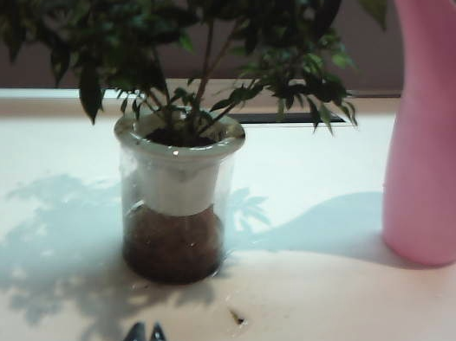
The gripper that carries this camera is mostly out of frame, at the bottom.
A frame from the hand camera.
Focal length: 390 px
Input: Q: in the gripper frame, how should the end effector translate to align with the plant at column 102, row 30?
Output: 4.5 centimetres to the left, 4.2 centimetres up
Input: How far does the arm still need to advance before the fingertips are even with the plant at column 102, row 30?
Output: about 19.7 centimetres
